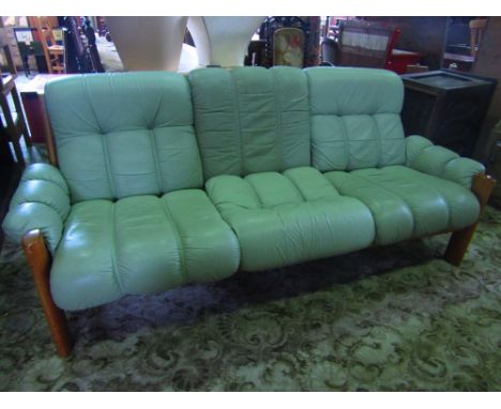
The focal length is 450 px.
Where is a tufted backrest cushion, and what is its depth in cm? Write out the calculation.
Location: (124, 134)
Opposite edges: (49, 117), (198, 152)
Span in pixels = √((198 - 49)² + (152 - 117)²) = 153 px
Real span ≈ 59.6 cm
Distance = focal length · real span / span in pixels = 450 · 59.6 / 153 = 175.3 cm
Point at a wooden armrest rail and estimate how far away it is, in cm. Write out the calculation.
Location: (44, 289)
Opposite edges: (29, 231), (66, 356)
Span in pixels = √((66 - 29)² + (356 - 231)²) = 130 px
Real span ≈ 39.4 cm
Distance = focal length · real span / span in pixels = 450 · 39.4 / 130 = 136.4 cm
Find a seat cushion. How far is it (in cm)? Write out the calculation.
Location: (140, 247)
Opposite edges: (52, 267), (230, 230)
Span in pixels = √((230 - 52)² + (267 - 230)²) = 182 px
Real span ≈ 58.9 cm
Distance = focal length · real span / span in pixels = 450 · 58.9 / 182 = 145.6 cm
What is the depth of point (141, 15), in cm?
182.9
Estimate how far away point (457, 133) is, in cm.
244.1
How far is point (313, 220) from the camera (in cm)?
159.8
